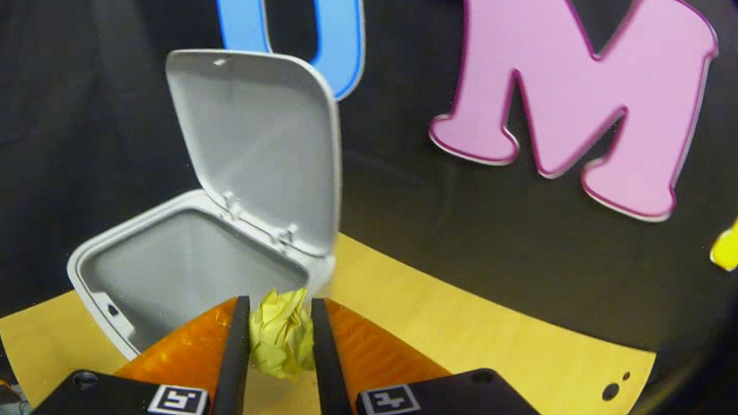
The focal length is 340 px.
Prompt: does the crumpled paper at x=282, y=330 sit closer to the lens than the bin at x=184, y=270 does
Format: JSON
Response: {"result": true}

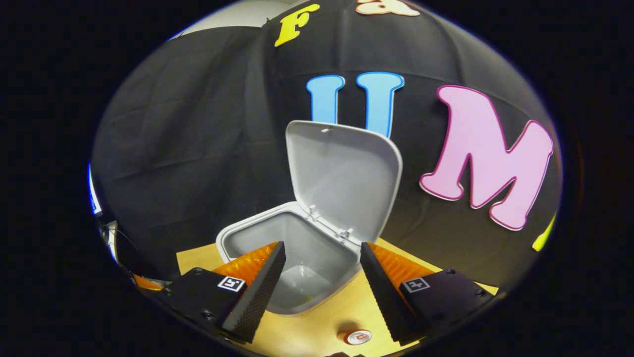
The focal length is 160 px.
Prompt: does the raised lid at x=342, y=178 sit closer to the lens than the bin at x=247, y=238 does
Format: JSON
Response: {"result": true}

